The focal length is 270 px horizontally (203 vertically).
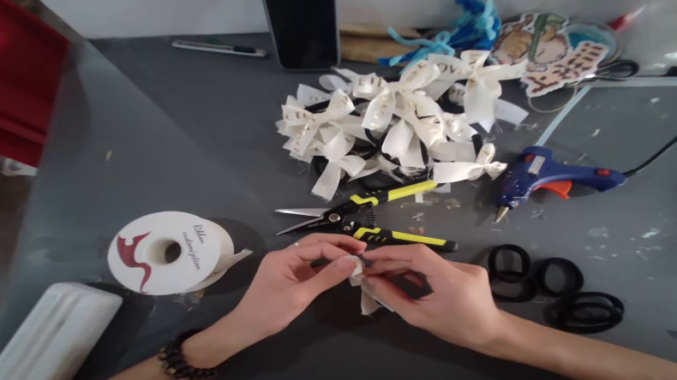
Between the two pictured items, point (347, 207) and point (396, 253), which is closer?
point (396, 253)

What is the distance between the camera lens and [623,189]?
0.309m

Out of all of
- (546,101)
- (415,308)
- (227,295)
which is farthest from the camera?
(546,101)

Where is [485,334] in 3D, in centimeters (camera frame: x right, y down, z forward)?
(11.6, 14.8, 17.8)

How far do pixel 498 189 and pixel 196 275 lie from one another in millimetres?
348

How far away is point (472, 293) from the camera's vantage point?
0.582 feet

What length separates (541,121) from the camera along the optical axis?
0.355m

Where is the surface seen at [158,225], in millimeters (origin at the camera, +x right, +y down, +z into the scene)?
(-190, 52, 294)

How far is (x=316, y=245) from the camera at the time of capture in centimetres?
24.2

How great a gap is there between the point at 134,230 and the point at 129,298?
0.101 m

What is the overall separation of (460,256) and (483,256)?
0.082ft

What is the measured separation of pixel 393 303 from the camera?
206 mm

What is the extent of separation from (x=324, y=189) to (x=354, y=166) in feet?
0.163

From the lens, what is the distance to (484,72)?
31.4 centimetres

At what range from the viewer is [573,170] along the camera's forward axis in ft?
0.971

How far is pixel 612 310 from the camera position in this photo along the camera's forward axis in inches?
9.01

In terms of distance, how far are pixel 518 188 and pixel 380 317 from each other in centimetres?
23.5

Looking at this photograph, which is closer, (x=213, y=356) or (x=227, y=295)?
(x=213, y=356)

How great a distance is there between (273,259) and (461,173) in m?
0.218

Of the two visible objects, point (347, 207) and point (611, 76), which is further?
point (611, 76)

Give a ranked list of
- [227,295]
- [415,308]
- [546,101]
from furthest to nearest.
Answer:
[546,101], [227,295], [415,308]

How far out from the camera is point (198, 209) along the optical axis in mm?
331

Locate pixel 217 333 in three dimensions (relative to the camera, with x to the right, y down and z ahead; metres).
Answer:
(-0.102, 0.157, 0.201)
